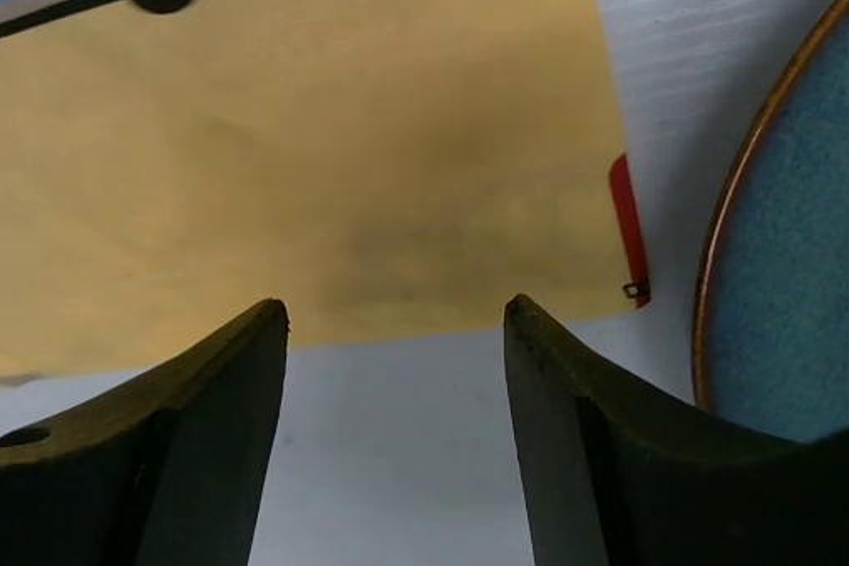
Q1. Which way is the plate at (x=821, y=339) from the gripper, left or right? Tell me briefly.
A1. Horizontally, the plate at (x=821, y=339) is offset from the gripper to the right.

